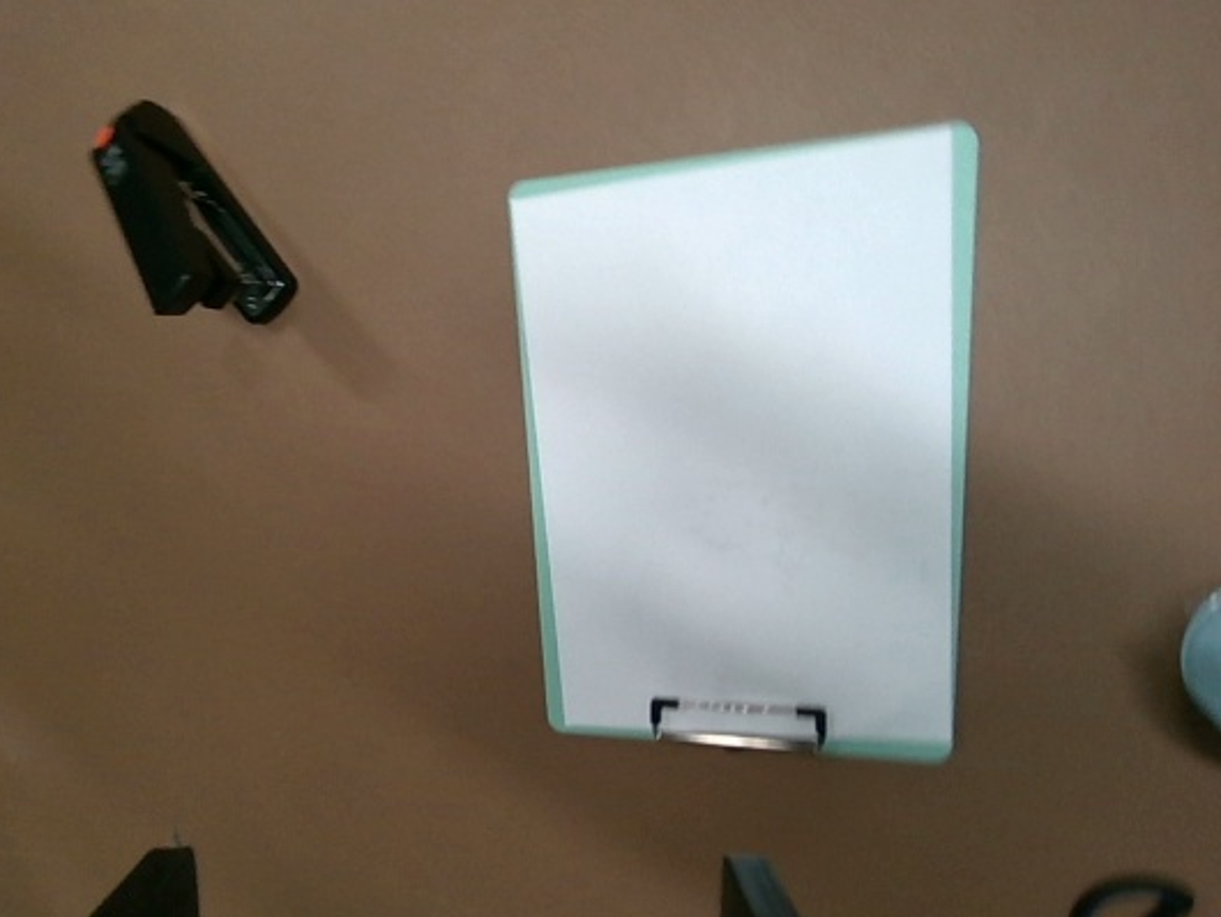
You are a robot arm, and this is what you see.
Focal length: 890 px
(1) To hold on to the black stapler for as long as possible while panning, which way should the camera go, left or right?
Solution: Left
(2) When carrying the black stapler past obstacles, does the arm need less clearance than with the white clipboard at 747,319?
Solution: Yes
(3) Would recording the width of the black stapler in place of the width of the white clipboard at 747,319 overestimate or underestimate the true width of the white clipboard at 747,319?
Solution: Underestimate
